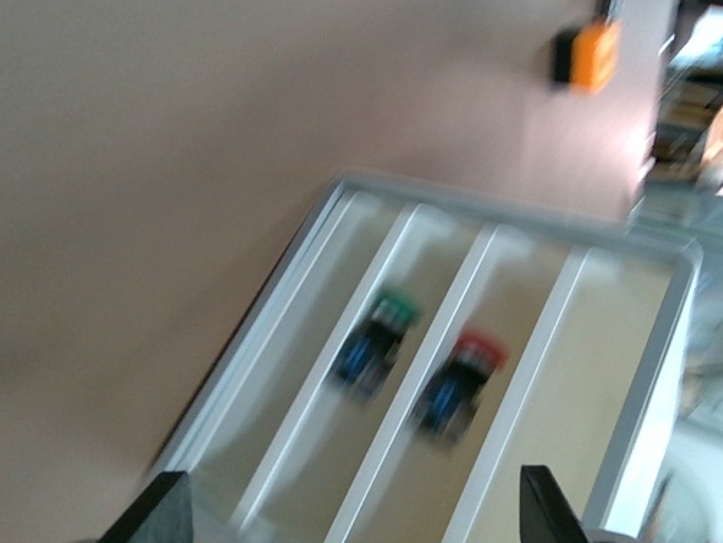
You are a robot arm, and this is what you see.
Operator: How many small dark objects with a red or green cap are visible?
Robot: Two
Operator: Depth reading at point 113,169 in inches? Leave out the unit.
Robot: 12.9
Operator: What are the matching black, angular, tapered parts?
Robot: They are the fingers of the gripper.
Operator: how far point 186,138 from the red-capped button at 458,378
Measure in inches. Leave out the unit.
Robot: 9.4
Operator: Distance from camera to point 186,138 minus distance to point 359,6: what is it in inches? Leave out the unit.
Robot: -3.4
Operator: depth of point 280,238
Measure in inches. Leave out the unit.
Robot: 17.7
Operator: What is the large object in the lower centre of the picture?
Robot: A tray with divided compartments
